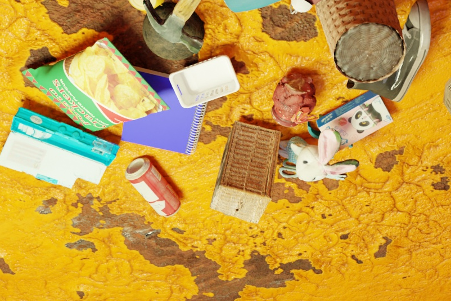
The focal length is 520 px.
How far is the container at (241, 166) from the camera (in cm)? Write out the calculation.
Edge pixels: (260, 126), (236, 217)
Physical span ≈ 20.9 cm
Span in the image = √((260 − 236)² + (217 − 126)²) = 94 px
Depth = focal length × physical span / span in the image = 520 × 20.9 / 94 = 115.6 cm
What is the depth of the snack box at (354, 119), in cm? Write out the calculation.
Edge pixels: (319, 130), (380, 96)
Physical span ≈ 15.6 cm
Span in the image = √((380 − 319)² + (130 − 96)²) = 70 px
Depth = focal length × physical span / span in the image = 520 × 15.6 / 70 = 115.9 cm
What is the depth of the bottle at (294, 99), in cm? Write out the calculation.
Edge pixels: (293, 72), (293, 126)
Physical span ≈ 11.6 cm
Span in the image = 126 − 72 = 54 px
Depth = focal length × physical span / span in the image = 520 × 11.6 / 54 = 111.7 cm
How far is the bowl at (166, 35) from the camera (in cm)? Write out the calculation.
Edge pixels: (172, 2), (172, 60)
Physical span ≈ 11.3 cm
Span in the image = 60 − 2 = 58 px
Depth = focal length × physical span / span in the image = 520 × 11.3 / 58 = 101.3 cm
